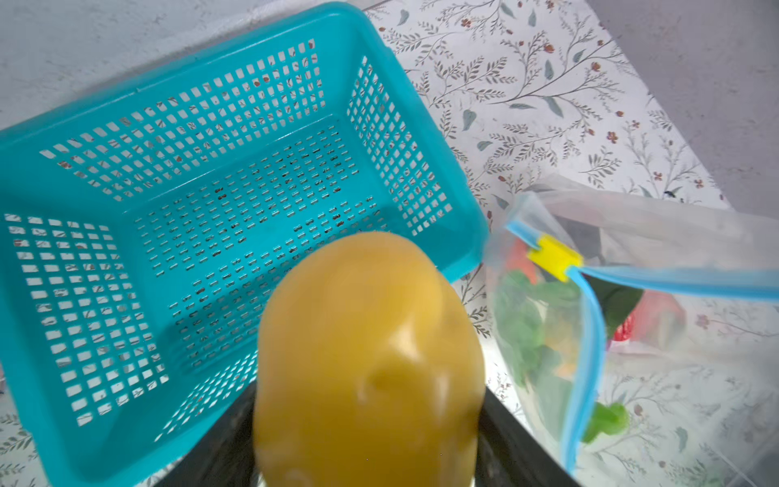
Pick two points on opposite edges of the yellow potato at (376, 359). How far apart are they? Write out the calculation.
Physical span ≈ 6.0 cm
Endpoints: (258, 359), (483, 359)
Span in pixels = 483 - 258 = 225 px
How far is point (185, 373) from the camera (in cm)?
28.3
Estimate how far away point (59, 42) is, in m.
0.28
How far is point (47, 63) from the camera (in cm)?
29.0
